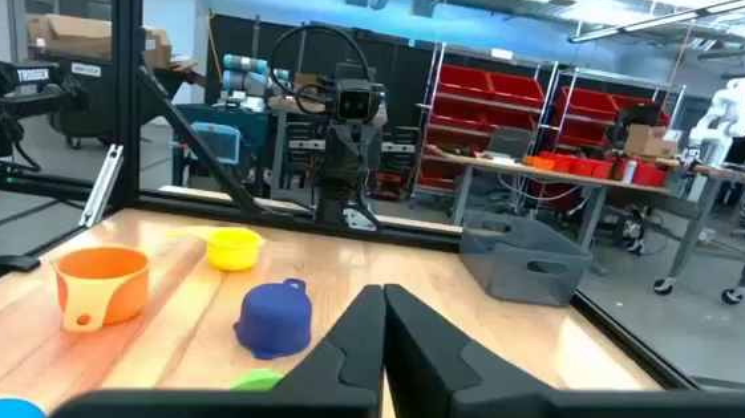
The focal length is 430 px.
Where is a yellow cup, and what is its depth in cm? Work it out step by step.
Location: (234, 243)
Endpoints: (216, 227), (216, 267)
Size in the image = 267 - 227 = 40 px
Actual size ≈ 5.5 cm
Depth = focal length * actual size / size in the image = 430 * 5.5 / 40 = 59.1 cm
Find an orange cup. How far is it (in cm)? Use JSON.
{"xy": [92, 297], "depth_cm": 37.0}
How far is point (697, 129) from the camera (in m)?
2.847
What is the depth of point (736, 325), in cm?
275.3
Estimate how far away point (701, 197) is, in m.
2.896
